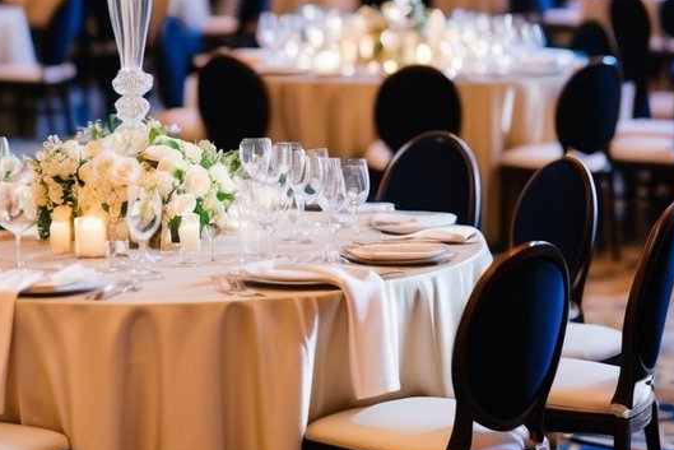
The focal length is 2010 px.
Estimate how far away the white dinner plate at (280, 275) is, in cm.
415.2
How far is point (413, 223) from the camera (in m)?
4.78
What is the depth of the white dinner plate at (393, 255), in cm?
439.5
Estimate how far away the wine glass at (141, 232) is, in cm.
436.7
